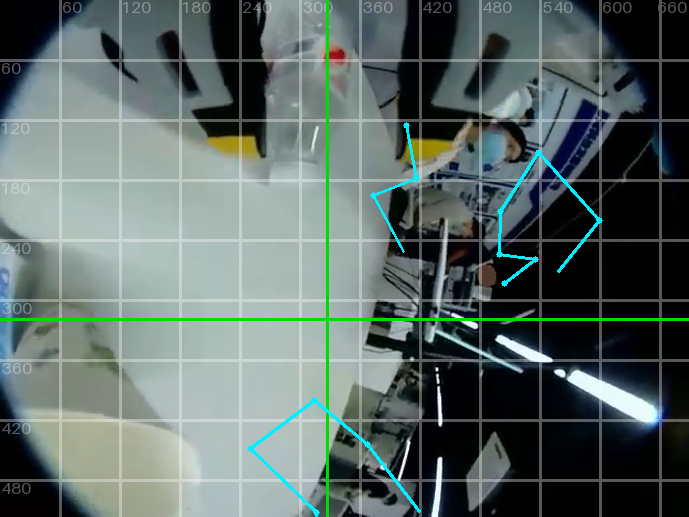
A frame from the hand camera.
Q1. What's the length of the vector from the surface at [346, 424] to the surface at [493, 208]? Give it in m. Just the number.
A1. 4.83

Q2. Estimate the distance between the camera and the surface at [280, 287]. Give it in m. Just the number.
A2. 0.20

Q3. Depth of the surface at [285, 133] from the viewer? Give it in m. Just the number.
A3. 0.13

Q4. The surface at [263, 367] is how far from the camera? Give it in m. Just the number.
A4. 0.19

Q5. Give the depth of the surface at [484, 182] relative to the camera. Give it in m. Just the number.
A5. 2.21

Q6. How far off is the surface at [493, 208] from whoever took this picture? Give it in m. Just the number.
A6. 2.72

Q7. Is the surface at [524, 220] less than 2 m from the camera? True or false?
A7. False

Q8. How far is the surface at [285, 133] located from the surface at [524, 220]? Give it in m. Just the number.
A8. 4.15

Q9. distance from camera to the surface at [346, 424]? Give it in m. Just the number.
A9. 3.71

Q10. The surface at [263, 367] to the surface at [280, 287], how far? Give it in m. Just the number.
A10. 0.08

